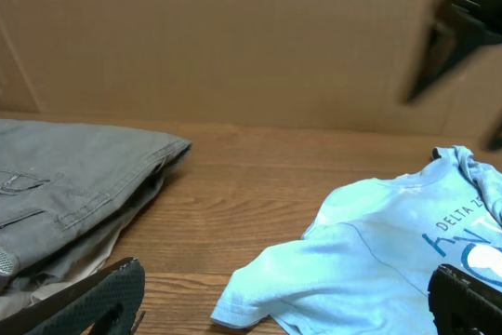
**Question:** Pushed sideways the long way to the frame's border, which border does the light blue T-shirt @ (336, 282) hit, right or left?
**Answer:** left

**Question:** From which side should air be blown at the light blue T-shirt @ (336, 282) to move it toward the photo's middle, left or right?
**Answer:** right

